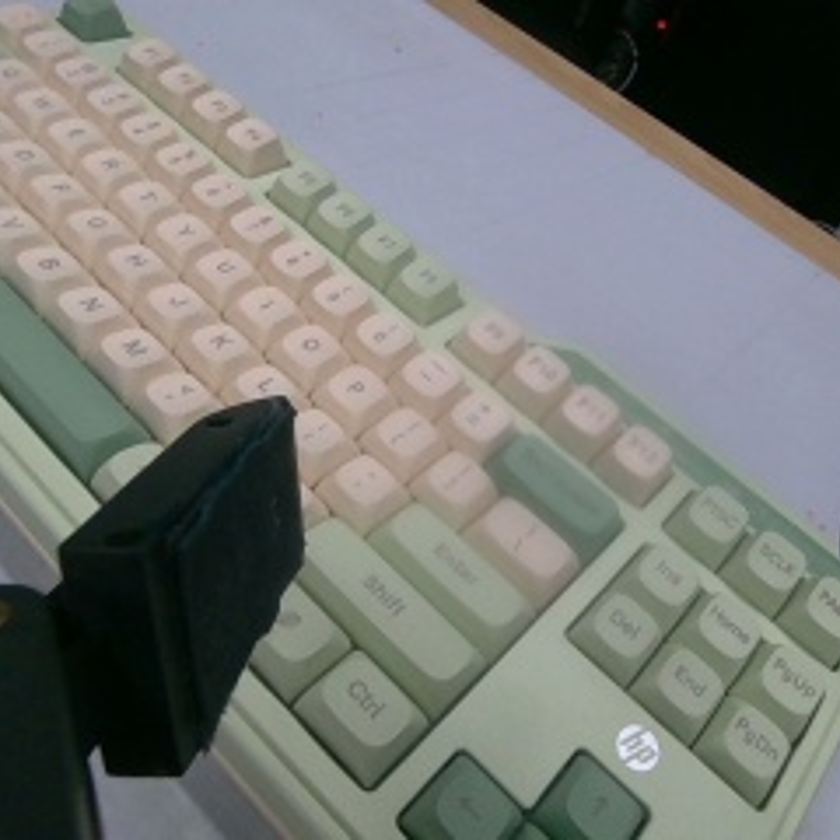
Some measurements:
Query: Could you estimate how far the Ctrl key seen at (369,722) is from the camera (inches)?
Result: 5.9
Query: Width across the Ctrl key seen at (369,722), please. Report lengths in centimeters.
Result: 2.2
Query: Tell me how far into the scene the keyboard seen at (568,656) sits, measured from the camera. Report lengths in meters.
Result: 0.180
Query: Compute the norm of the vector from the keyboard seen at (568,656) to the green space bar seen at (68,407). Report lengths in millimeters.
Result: 131
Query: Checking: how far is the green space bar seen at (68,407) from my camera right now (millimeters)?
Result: 177
